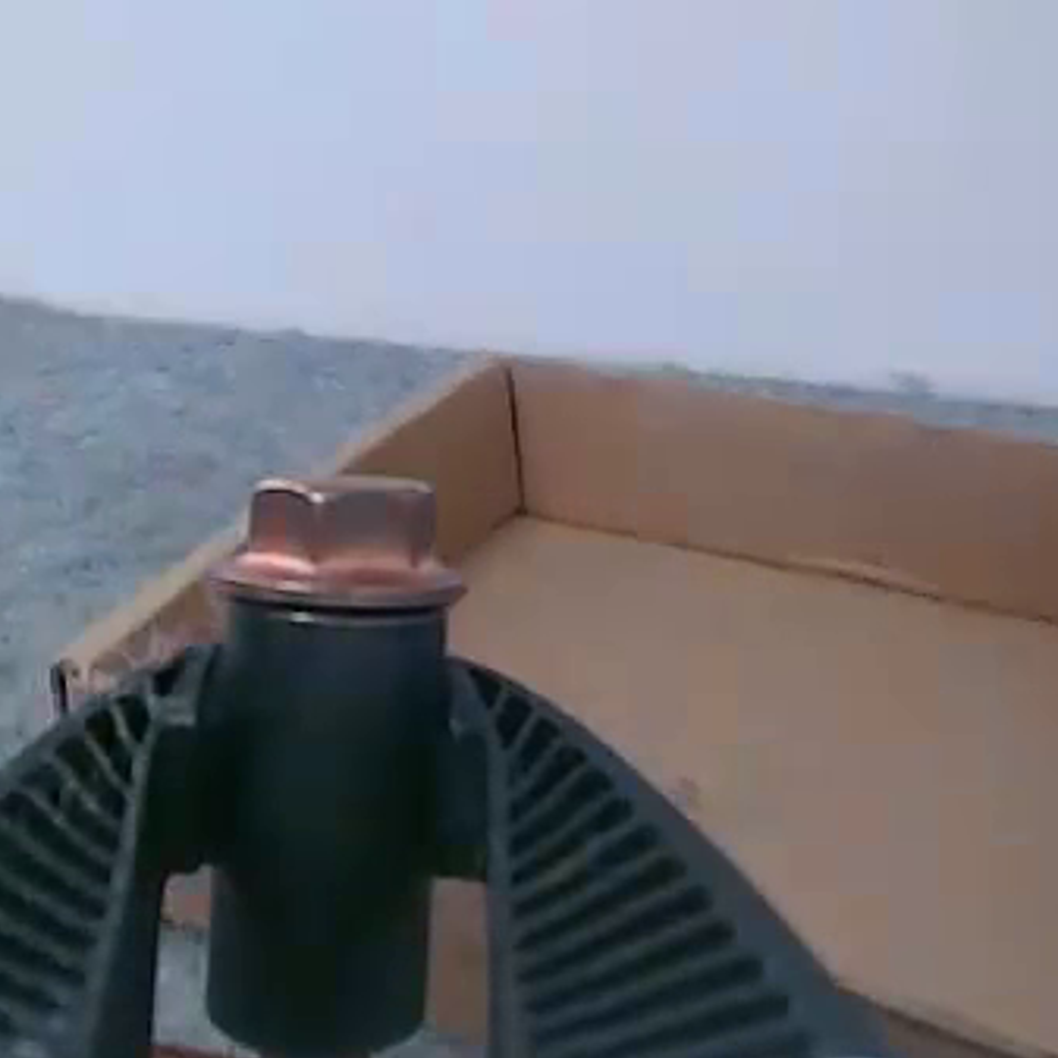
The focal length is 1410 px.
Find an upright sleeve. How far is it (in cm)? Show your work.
Position in the image: (318, 846)
Opposite edges: (199, 803), (440, 817)
Span in the image = sqrt((440 - 199)^2 + (817 - 803)^2) = 241 px
Actual span: about 2.0 cm
Depth = focal length * actual span / span in the image = 1410 * 2.0 / 241 = 11.7 cm
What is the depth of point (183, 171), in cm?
50.8
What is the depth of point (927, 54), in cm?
42.0
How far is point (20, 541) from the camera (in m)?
0.369
